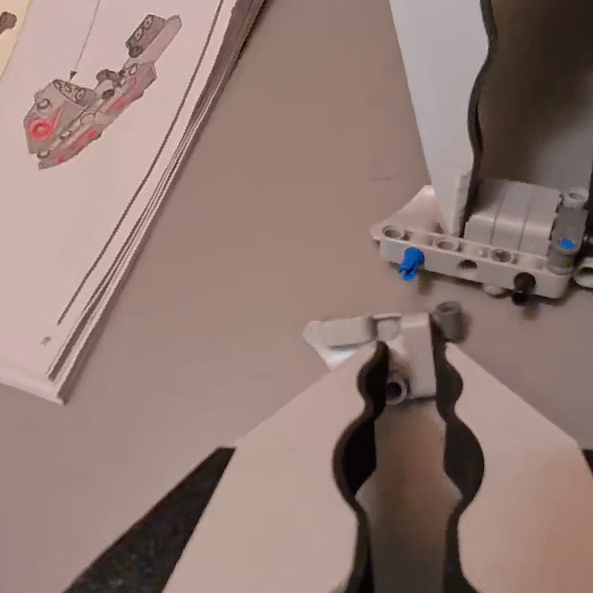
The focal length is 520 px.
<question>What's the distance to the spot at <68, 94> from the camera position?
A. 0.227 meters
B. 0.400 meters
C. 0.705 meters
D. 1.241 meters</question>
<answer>A</answer>
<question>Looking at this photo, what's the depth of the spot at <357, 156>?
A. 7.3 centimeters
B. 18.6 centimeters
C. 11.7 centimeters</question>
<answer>B</answer>
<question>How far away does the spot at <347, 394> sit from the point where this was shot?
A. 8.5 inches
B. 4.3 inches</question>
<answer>B</answer>
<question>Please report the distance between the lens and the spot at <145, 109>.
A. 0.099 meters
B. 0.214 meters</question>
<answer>B</answer>
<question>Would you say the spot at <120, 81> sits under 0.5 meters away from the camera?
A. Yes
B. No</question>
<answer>A</answer>
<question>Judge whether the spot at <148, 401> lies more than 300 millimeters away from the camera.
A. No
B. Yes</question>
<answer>A</answer>
